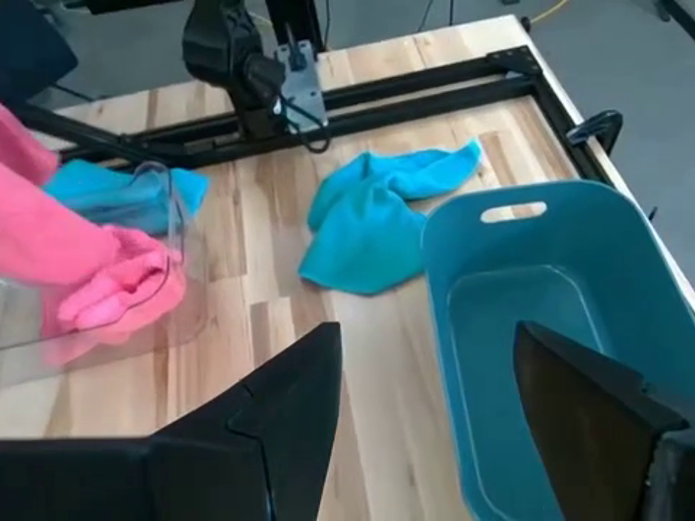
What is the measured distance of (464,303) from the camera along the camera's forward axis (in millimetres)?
478

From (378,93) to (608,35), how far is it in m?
1.87

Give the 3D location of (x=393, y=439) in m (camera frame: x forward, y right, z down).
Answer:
(0.424, 0.042, 0.162)

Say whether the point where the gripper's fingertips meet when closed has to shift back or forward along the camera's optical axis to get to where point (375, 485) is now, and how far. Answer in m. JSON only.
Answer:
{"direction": "forward", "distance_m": 0.298}

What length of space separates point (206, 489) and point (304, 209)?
54.2 cm

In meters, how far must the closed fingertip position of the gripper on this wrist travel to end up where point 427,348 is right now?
0.37

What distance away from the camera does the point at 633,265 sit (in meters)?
0.38

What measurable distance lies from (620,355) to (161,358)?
1.481 feet

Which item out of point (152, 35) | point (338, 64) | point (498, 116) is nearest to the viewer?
point (498, 116)

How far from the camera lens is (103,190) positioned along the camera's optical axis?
602mm

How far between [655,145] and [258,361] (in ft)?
5.66

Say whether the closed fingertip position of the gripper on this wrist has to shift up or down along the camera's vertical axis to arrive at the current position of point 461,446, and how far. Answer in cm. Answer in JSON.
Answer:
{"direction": "down", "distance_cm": 12.6}

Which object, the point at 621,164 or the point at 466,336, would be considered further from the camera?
the point at 621,164

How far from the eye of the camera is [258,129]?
2.004ft

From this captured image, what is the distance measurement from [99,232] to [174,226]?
68 millimetres

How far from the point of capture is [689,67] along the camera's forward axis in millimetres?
1789

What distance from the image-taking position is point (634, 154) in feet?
5.23

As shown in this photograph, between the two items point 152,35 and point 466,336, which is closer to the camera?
point 466,336

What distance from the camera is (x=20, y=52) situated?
1.44m

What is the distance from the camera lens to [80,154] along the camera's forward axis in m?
0.66

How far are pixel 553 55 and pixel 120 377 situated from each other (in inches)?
81.55

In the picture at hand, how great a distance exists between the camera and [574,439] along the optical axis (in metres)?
0.08

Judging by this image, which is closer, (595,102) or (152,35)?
(595,102)

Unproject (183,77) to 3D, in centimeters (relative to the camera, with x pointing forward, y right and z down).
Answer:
(209.6, -70.4, -79.1)

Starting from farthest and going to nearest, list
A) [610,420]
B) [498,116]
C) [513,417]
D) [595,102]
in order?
[595,102]
[498,116]
[513,417]
[610,420]

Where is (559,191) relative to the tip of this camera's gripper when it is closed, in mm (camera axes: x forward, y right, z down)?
(293, 167, -80)

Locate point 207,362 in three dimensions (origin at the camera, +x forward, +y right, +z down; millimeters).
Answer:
(492, -141, 104)
